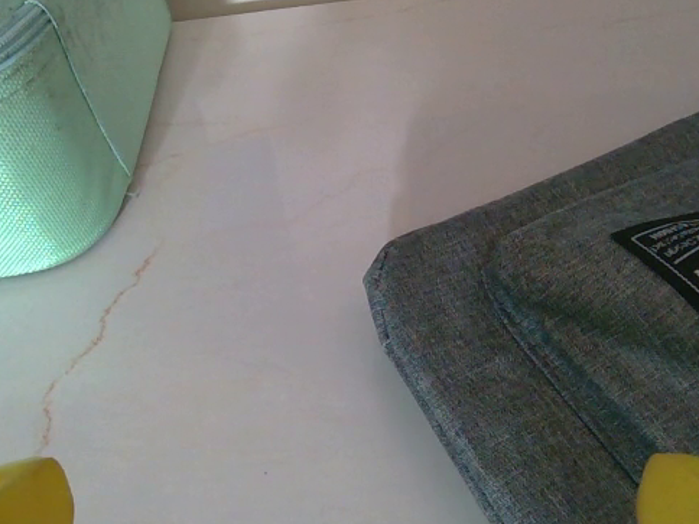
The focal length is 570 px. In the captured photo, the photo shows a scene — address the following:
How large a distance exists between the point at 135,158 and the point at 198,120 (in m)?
0.047

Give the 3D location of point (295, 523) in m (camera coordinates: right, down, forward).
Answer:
(-0.015, 0.072, 0.155)

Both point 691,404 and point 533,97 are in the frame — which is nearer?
point 691,404

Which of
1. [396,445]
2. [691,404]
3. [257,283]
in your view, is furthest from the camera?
[257,283]

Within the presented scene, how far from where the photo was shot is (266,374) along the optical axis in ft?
0.618

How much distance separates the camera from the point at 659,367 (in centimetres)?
14.0

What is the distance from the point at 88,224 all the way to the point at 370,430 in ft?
0.485

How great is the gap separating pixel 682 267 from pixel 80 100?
8.82 inches

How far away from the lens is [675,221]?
0.164 m

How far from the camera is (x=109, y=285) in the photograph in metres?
0.222

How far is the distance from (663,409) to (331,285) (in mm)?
116

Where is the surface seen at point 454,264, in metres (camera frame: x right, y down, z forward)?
(0.031, 0.001, 0.172)

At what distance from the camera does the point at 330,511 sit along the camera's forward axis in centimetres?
15.6

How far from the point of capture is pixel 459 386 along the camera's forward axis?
146 millimetres

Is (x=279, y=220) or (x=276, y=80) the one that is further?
(x=276, y=80)

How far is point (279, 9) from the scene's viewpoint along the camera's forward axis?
15.43 inches

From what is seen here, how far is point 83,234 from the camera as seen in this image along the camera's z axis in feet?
0.767

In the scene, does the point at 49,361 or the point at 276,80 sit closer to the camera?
the point at 49,361

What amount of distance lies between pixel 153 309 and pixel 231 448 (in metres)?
0.068

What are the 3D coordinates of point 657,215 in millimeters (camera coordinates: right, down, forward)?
(91, -14, 168)

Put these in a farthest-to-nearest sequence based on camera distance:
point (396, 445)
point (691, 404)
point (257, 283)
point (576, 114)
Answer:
point (576, 114) → point (257, 283) → point (396, 445) → point (691, 404)

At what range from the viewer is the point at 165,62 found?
34.9 centimetres

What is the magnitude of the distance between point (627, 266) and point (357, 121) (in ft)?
0.551
